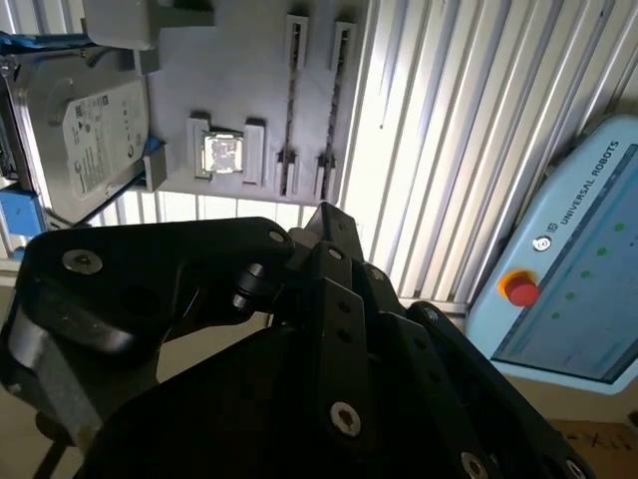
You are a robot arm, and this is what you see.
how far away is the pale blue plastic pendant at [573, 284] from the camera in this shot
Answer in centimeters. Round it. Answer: ~40 cm
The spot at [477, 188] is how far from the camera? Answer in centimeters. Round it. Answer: ~37 cm
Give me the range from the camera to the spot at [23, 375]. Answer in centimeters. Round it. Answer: ~8 cm
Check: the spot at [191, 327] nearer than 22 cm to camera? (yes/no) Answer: yes
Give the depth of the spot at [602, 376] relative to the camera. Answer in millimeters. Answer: ~465 mm
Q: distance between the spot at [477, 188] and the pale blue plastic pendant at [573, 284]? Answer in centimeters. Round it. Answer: ~15 cm
